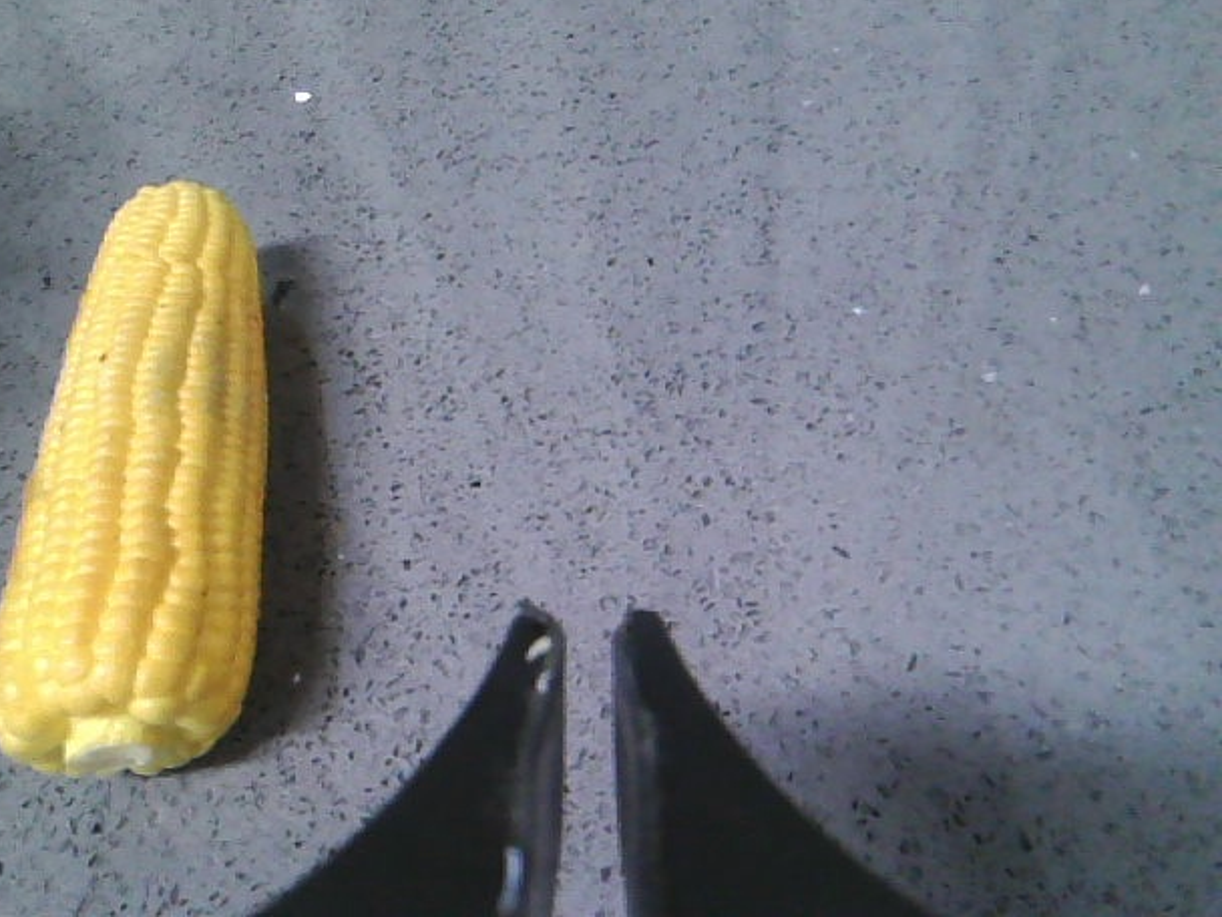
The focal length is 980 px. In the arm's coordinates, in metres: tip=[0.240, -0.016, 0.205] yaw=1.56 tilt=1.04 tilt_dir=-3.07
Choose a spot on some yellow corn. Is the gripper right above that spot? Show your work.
Yellow corn: pixel (125, 624)
Going straight down, the gripper lands at: (660, 878)
Gap right in the picture ≈ -0.092 m
Gap up in the picture ≈ 0.037 m
Picture right, in the arm's axes = (cos(yaw), sin(yaw)) = (cos(1.56), sin(1.56)) = (0.011, 1.000)
Picture up, in the arm's axes = (-sin(yaw), cos(yaw)) = (-1.000, 0.011)
Move = gap right · picture right + gap up · picture up = -0.092 · (0.011, 1.000) + 0.037 · (-1.000, 0.011) = (-0.038, -0.092) m
New position = tip + move = (0.240, -0.016) + (-0.038, -0.092) = (0.202, -0.108) m
Length of the move = √((-0.038)² + (-0.092)²) = 0.100 m
Lined up (within 0.02 m)? 0.100 ≥ 0.02, so no
